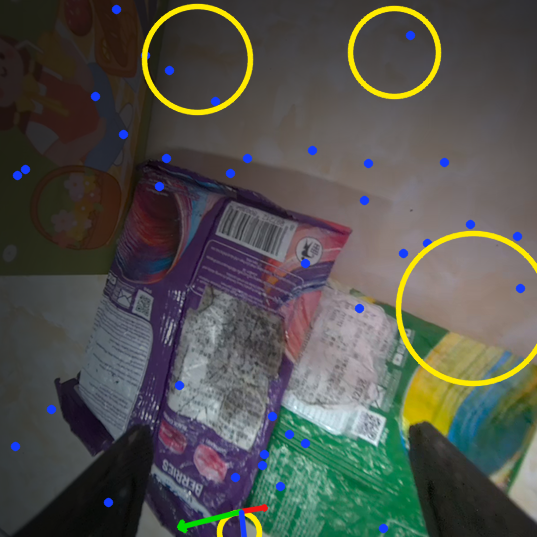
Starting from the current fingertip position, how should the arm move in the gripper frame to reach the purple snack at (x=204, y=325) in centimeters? left by 3.2 centimetres, up by 0.5 centimetres, forward by 5.1 centimetres
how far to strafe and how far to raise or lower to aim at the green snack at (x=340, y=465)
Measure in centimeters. right by 2.9 centimetres, down by 4.4 centimetres
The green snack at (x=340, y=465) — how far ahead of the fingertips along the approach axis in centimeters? 2.0 centimetres
